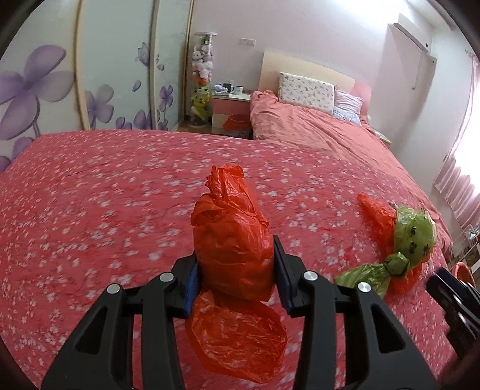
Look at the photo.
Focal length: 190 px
what move in the camera's directions, left/right, up/down and forward/back, gets the crinkly orange-red plastic bag at <232, 237> to where the flowered pink cover at <97, 209> is? No need to be exact.
18 centimetres to the left, 0 centimetres up, 10 centimetres forward.
To get the orange plastic bag at <237, 337> over to the flowered pink cover at <97, 209>, would it have to go right or left in the image?
Left.
Is the measured width of the crinkly orange-red plastic bag at <232, 237> above 2.3 centimetres? Reply YES or NO.
YES.
Relative to the camera, is the flowered pink cover at <97, 209> closer or farther than the orange plastic bag at <237, 337>?
Farther.
To get the orange plastic bag at <237, 337> onto the crinkly orange-red plastic bag at <232, 237>, is the required image direction down or up?
Up.
